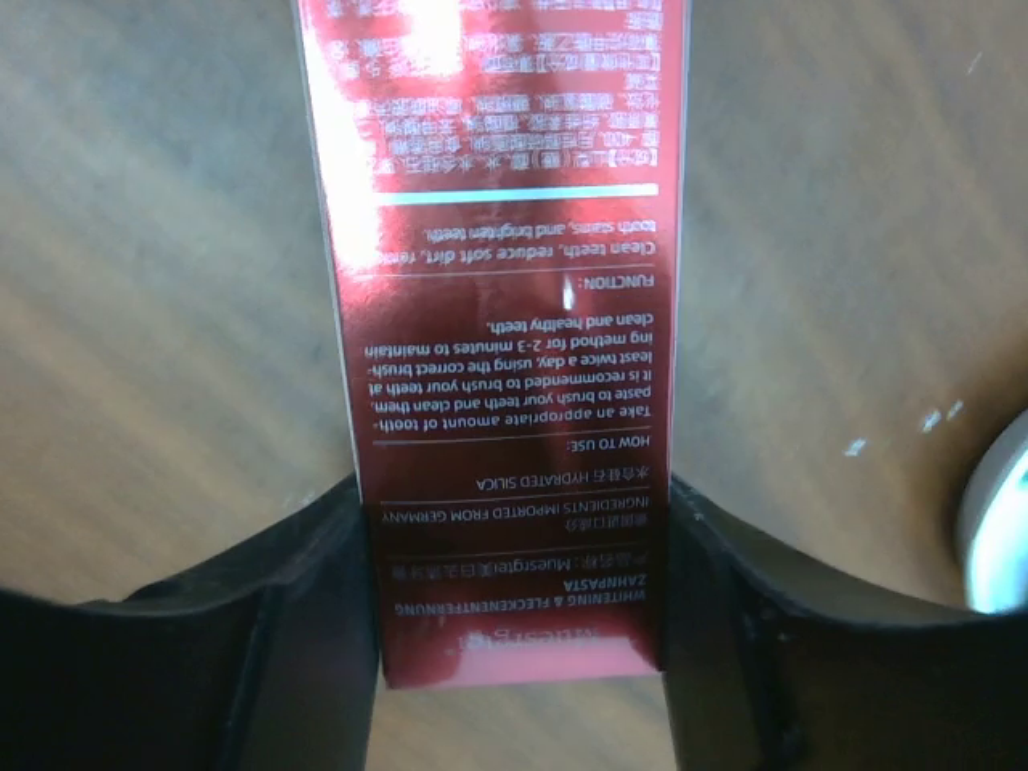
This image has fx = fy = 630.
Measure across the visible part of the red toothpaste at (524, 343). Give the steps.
Physical size ≈ 5.3 cm
Edge pixels: (342, 343), (673, 343)
Size in the image = 673 - 342 = 331 px
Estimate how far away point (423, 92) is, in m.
0.089
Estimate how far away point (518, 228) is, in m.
0.095
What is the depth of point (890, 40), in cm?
12.9
